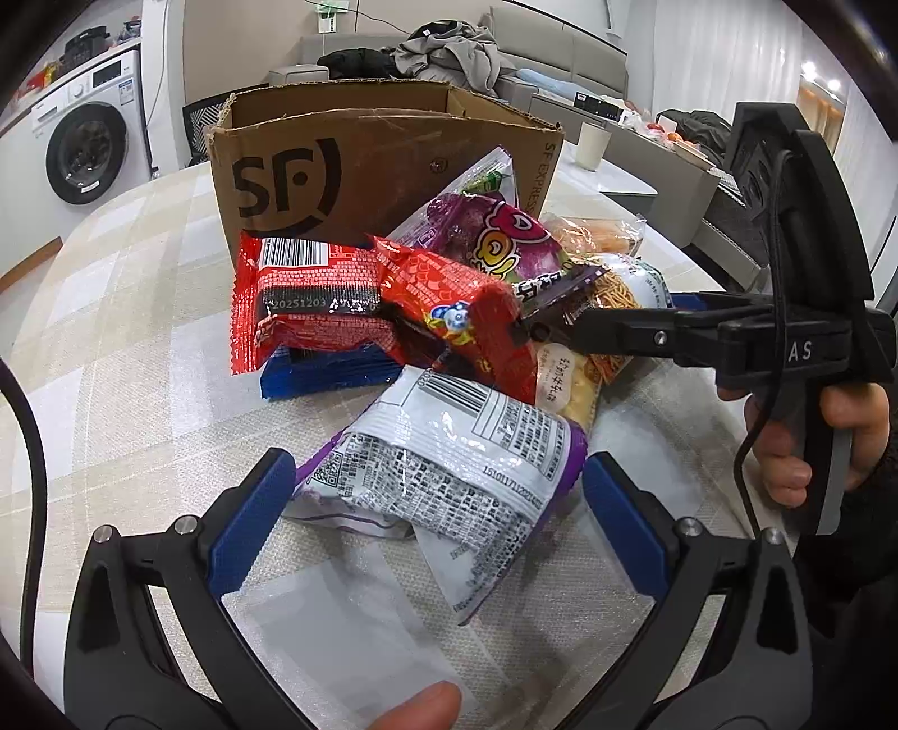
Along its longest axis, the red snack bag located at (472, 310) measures 4 in.
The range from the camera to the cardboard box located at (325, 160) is 7 in.
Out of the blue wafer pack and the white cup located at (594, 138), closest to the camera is the blue wafer pack.
